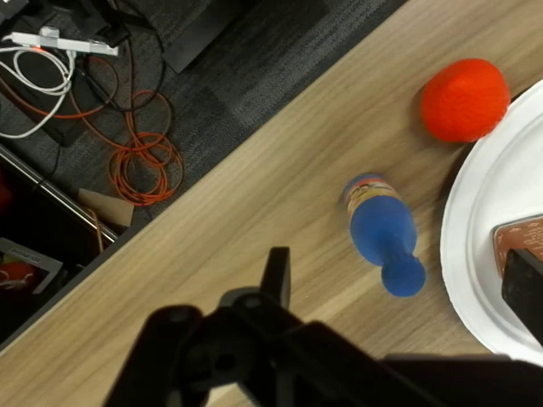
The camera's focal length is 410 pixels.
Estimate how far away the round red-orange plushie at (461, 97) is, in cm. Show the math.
Physical size ~ 4.1 cm
Edge pixels: (445, 67), (483, 135)
Size in pixels = sqrt((483 - 445)**2 + (135 - 67)**2) = 78 px
Depth = focal length * physical size / size in pixels = 410 * 4.1 / 78 = 21.6 cm
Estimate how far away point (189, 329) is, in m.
0.102
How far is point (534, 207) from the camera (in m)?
0.270
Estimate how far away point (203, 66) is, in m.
1.325
